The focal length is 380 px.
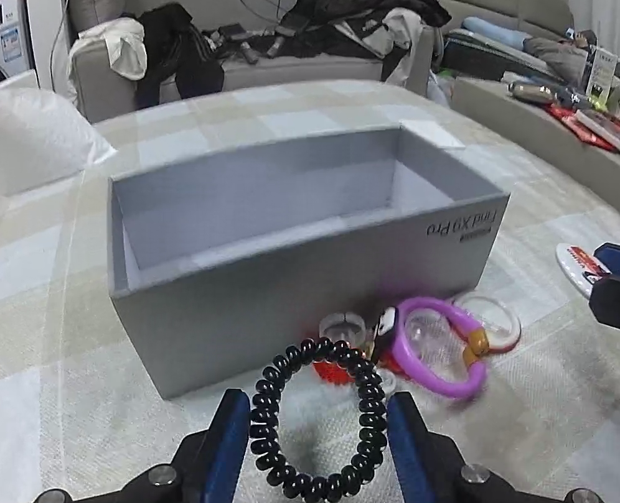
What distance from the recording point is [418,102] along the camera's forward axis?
0.530m

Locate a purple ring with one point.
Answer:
(436, 349)

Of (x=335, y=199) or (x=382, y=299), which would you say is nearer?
(x=382, y=299)

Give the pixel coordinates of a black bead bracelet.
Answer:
[320, 420]

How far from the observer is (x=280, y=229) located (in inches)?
9.78

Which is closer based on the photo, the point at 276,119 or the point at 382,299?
the point at 382,299

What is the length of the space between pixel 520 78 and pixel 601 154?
0.956 feet

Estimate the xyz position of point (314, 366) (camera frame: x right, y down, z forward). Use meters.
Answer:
(0.002, 0.051, 0.166)

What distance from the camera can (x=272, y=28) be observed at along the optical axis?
1349mm

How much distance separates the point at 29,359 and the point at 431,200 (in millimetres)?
255

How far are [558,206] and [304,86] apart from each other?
16.47 inches

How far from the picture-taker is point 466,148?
394 mm

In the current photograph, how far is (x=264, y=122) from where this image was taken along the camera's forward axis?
16.91 inches

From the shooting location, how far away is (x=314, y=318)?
0.163 meters

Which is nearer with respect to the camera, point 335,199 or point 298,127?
point 335,199

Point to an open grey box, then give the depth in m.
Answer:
(291, 252), 0.136 m

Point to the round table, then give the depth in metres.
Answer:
(4, 321), 0.184 metres

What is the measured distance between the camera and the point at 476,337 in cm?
16.2

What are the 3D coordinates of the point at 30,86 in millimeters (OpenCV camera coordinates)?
(-302, -196, 310)

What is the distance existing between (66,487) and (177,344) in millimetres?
82

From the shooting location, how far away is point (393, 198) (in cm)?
26.9
